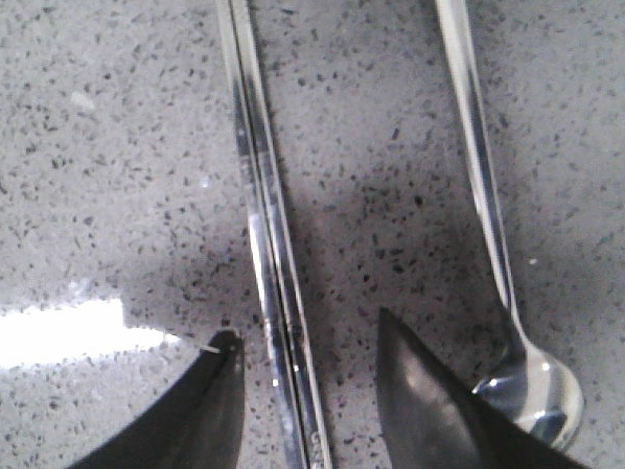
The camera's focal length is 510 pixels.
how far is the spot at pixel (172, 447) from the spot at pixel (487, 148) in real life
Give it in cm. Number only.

11.7

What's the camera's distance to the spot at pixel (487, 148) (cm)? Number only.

14.9

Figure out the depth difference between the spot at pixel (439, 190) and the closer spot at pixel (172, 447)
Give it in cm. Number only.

8.1

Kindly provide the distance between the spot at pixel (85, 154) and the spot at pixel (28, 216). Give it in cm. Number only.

2.4

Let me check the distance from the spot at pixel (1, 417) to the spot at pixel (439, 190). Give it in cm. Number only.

14.3

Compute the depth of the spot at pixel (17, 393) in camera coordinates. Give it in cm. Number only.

14.8

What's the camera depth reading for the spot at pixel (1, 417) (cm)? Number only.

14.9

